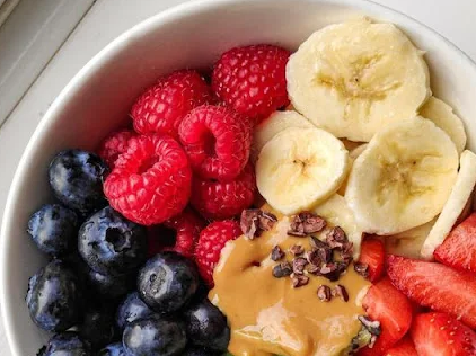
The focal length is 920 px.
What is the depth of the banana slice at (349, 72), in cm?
25.8
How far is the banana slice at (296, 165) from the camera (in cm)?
26.3
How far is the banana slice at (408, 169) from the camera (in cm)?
26.0
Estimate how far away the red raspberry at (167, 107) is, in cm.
25.9
